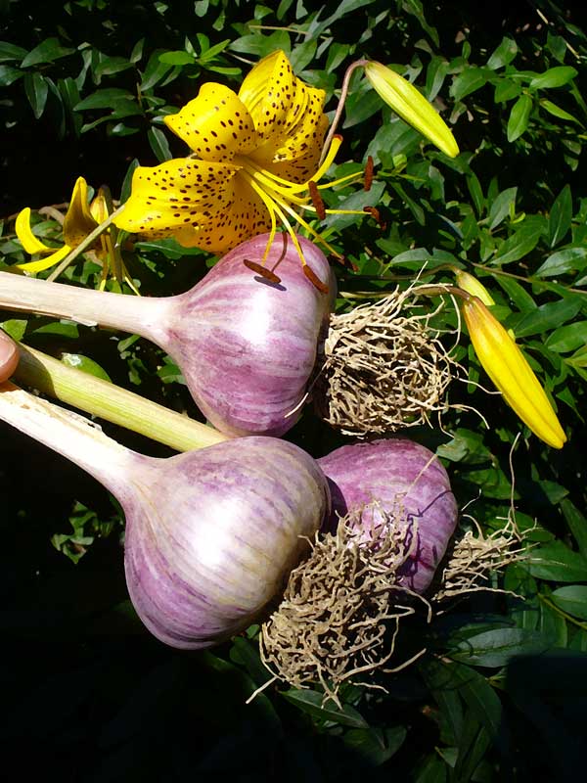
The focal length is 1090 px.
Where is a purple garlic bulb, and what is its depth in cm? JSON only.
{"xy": [396, 490], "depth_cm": 31.6}
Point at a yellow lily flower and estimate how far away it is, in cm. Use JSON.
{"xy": [238, 164], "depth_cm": 32.3}
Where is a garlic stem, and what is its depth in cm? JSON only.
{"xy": [112, 402], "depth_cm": 30.7}
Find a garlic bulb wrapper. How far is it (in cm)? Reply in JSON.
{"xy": [220, 538], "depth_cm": 27.8}
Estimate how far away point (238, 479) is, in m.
0.28
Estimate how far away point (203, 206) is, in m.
0.31
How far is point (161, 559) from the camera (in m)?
0.28
